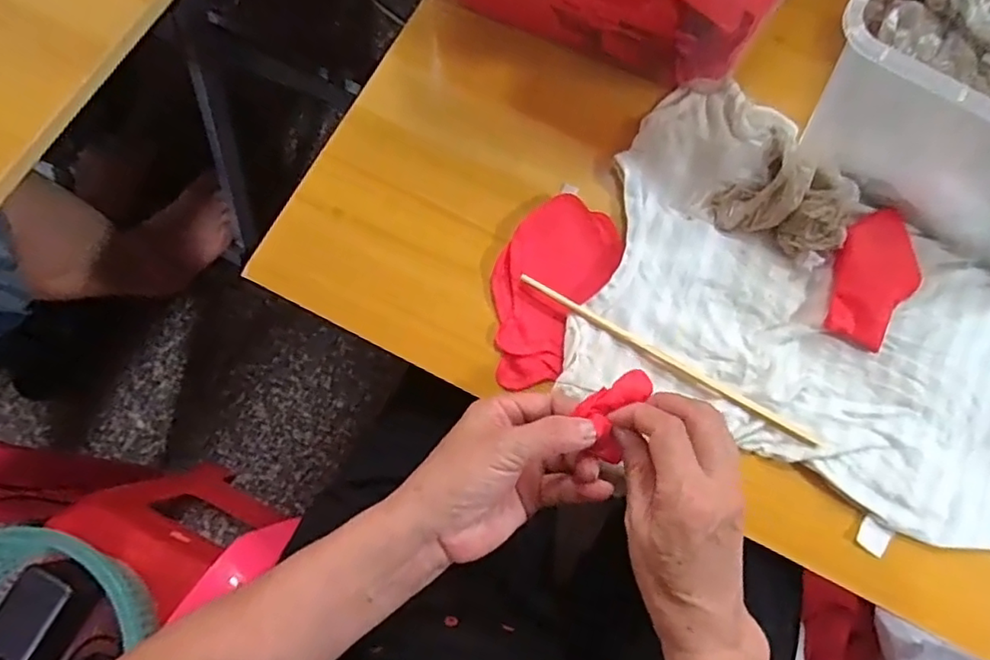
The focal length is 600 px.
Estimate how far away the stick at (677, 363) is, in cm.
41.1
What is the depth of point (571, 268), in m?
0.418
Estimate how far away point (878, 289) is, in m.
0.417
